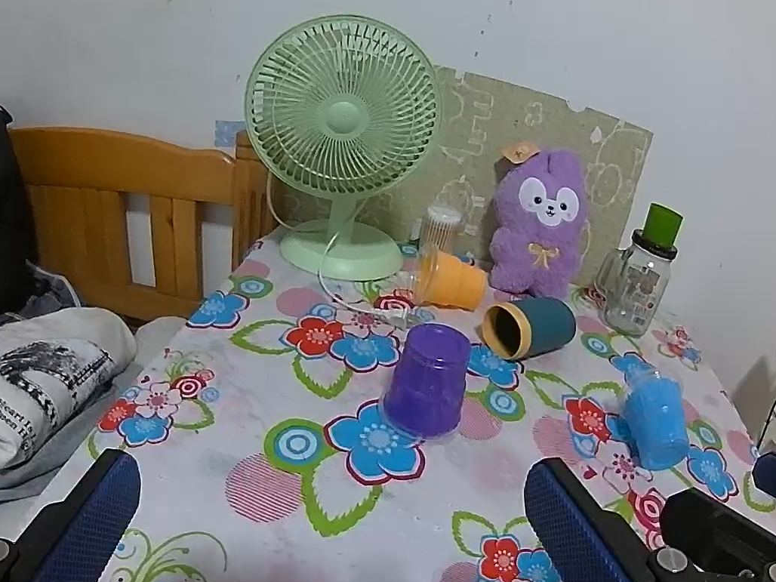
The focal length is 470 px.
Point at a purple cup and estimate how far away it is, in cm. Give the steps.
Position in the image: (423, 401)
Edges: (412, 434), (452, 327)
Apparent size = sqrt((452 - 412)**2 + (434 - 327)**2) = 114 px
Physical size ~ 9.1 cm
Depth = focal length * physical size / apparent size = 470 * 9.1 / 114 = 37.5 cm
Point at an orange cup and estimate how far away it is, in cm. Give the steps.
Position in the image: (448, 282)
Edges: (448, 305), (454, 255)
Apparent size = sqrt((454 - 448)**2 + (305 - 255)**2) = 50 px
Physical size ~ 6.0 cm
Depth = focal length * physical size / apparent size = 470 * 6.0 / 50 = 56.4 cm
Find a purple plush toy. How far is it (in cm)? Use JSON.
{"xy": [540, 197], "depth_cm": 57.4}
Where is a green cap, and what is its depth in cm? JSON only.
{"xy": [662, 225], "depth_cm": 49.2}
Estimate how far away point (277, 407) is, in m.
0.387
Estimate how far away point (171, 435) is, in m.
0.345
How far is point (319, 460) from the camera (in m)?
0.344
